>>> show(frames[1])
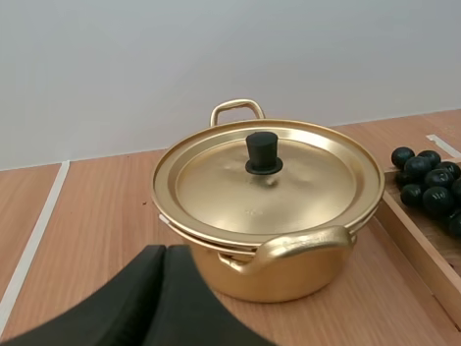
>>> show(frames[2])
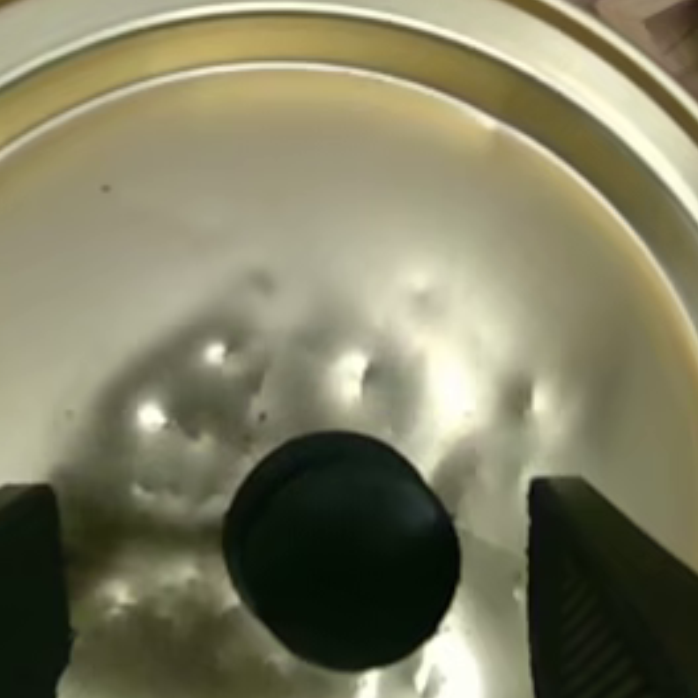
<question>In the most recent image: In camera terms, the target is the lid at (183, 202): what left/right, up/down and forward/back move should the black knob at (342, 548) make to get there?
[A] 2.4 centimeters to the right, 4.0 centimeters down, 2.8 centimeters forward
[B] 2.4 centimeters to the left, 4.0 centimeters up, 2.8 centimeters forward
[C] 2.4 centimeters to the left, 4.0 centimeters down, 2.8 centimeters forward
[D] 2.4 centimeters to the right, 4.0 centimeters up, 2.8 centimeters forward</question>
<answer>[B] 2.4 centimeters to the left, 4.0 centimeters up, 2.8 centimeters forward</answer>
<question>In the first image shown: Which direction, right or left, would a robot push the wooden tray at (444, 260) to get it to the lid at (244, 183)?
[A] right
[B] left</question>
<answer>[B] left</answer>
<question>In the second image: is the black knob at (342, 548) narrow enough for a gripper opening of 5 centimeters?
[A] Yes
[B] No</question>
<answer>[A] Yes</answer>
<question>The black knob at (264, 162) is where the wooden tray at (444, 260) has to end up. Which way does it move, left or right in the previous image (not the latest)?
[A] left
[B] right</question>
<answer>[A] left</answer>
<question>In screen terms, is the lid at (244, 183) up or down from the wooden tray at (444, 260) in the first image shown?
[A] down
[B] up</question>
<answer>[B] up</answer>
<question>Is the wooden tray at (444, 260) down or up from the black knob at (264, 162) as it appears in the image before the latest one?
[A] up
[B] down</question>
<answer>[B] down</answer>
